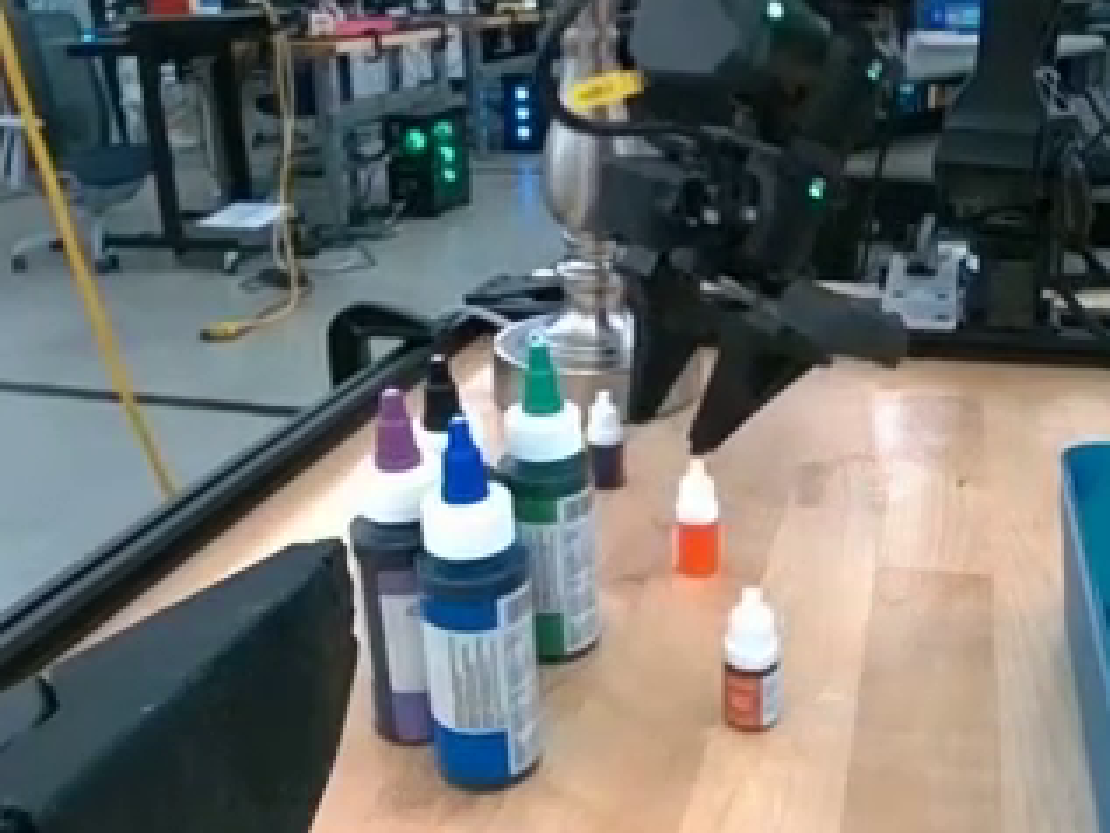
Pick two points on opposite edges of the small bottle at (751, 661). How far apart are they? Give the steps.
Physical size ~ 4.6 cm
Edge pixels: (751, 589), (751, 729)
Size in the image = 729 - 589 = 140 px
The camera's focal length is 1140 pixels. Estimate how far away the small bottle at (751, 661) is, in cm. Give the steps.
Depth = focal length * physical size / size in the image = 1140 * 4.6 / 140 = 37.5 cm
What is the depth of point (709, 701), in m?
0.395
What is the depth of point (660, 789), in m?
0.353
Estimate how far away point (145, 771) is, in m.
0.071
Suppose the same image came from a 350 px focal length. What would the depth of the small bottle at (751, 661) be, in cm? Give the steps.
Depth = focal length * physical size / size in the image = 350 * 4.6 / 140 = 11.5 cm
